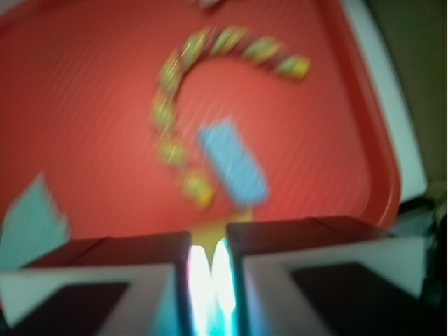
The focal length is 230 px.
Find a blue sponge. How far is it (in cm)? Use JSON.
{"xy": [236, 167], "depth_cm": 18.3}
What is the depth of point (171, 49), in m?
0.192
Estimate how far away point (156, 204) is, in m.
0.185
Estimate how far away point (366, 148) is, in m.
0.188
